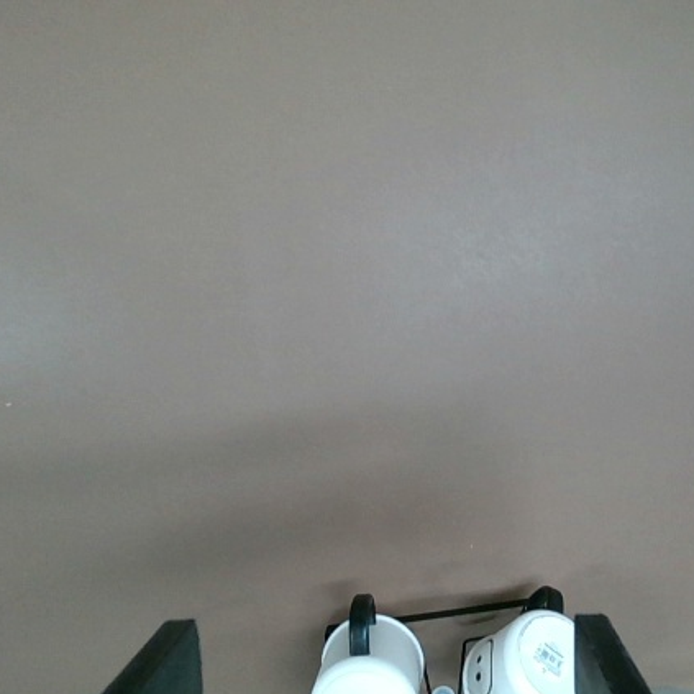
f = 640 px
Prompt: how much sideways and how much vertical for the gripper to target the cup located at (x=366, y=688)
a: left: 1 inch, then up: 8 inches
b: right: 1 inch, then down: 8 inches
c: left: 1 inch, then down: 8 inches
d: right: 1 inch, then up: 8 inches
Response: c: left: 1 inch, then down: 8 inches

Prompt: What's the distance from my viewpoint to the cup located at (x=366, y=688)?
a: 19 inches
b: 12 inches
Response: a: 19 inches

